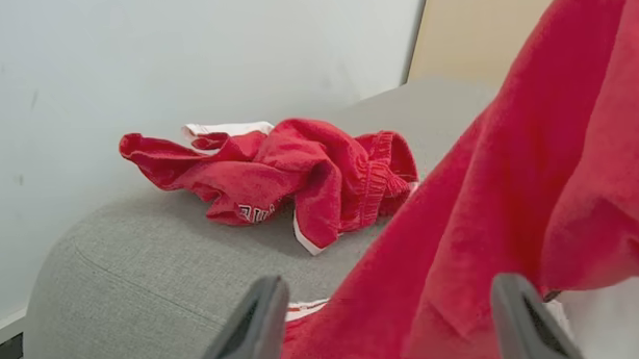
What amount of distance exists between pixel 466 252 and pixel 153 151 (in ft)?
0.993

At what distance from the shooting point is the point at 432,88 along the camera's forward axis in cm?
93.9

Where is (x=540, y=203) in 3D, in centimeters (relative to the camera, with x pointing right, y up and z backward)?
(9.2, -0.9, -20.2)

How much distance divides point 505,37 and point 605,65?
1383 millimetres

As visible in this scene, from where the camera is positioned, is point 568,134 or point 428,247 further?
point 428,247

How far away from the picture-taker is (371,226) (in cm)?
44.7

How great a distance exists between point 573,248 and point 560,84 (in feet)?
0.216

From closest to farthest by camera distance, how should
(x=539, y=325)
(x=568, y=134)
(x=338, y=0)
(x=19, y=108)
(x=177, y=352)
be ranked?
1. (x=539, y=325)
2. (x=568, y=134)
3. (x=177, y=352)
4. (x=19, y=108)
5. (x=338, y=0)

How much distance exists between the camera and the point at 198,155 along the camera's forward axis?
1.420ft

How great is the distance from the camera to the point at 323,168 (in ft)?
1.284

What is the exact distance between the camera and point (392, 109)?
0.798 metres

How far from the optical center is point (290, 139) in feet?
1.322

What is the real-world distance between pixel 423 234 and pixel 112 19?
0.586 m

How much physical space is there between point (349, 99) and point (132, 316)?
3.663 feet

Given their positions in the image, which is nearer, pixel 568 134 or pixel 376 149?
pixel 568 134

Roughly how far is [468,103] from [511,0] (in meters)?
0.711

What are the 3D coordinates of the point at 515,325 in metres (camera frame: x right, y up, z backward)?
(0.035, -0.026, -0.086)

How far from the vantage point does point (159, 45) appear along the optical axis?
0.778 m

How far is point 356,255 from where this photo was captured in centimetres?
41.7

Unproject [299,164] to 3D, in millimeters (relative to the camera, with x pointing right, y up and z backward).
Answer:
(-14, 10, -387)

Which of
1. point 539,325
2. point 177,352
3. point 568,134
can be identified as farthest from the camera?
point 177,352

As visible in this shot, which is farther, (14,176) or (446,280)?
(14,176)

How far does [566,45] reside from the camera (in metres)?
0.190
